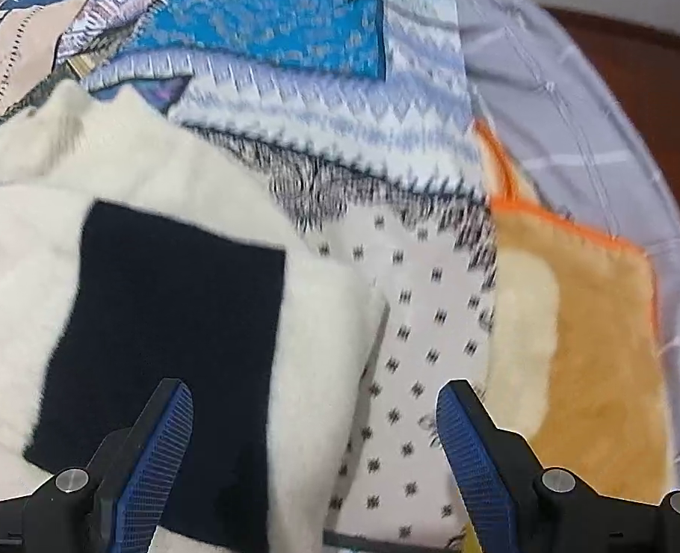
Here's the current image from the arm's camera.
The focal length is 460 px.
Please identify which of the wooden floor at pixel [662, 81] and the pale dotted cloth at pixel [423, 320] is nearest the camera.
pale dotted cloth
Order the orange fleece blanket at pixel [587, 335] and the surface at [7, 342] by distance to the camera: which is closest?
surface at [7, 342]
What's the camera depth reading for the surface at [498, 267], in centimeters? Just the number.
26.5
Compute the depth of the surface at [586, 40] in camera coordinates. In centimeters, please. Just the number.
127.8
What's the distance from my viewpoint to the surface at [344, 54], in centimeters? Just the number.
36.1
nearer the camera? the surface at [344, 193] or the surface at [662, 184]
surface at [344, 193]
